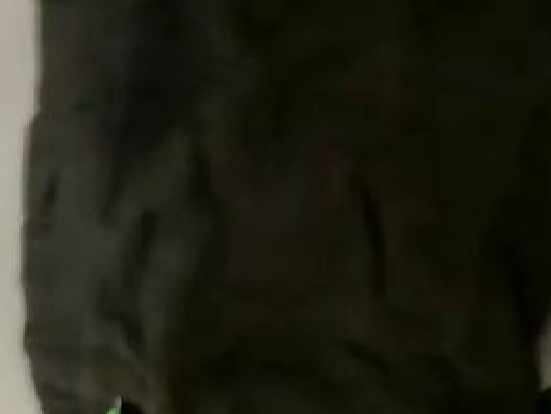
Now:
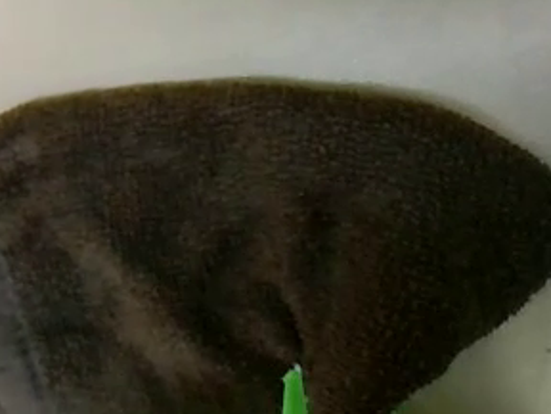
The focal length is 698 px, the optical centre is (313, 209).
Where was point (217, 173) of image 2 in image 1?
out of view
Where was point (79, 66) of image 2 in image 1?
out of view
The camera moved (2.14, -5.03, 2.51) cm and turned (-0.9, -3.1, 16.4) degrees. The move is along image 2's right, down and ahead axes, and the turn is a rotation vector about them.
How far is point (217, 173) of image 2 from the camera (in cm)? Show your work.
In image 1: out of view, so can't triangulate
Depth ~ 14.0 cm
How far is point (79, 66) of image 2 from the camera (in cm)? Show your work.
In image 1: out of view, so can't triangulate
Depth ~ 15.0 cm
